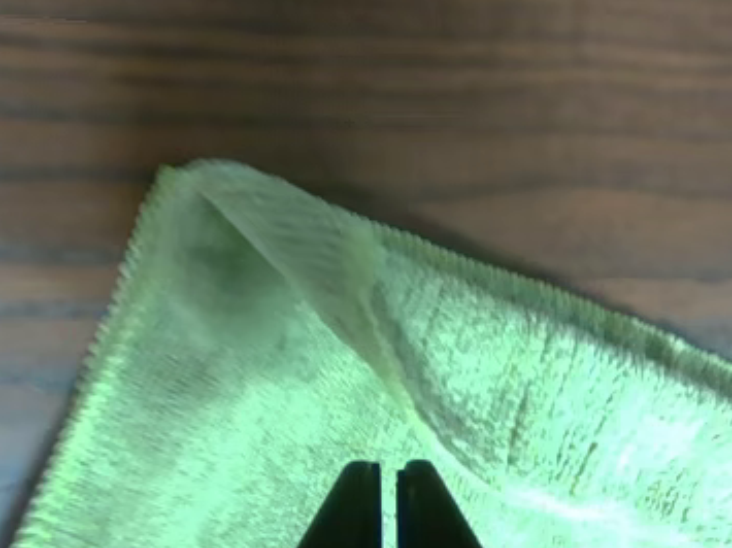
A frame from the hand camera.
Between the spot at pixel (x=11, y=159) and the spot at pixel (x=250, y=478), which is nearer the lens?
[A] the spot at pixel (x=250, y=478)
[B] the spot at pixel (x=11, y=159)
B
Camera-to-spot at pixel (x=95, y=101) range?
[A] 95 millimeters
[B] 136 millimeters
B
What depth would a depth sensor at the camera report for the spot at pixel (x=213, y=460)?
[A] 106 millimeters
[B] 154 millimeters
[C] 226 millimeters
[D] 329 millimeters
B
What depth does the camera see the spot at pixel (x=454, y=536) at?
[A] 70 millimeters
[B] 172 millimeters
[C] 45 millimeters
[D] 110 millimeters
A
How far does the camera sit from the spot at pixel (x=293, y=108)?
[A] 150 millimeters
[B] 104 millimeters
A
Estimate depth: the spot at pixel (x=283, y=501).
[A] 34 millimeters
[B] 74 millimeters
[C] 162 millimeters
C
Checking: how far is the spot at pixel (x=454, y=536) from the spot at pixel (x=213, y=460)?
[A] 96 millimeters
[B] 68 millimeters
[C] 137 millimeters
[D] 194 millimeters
A
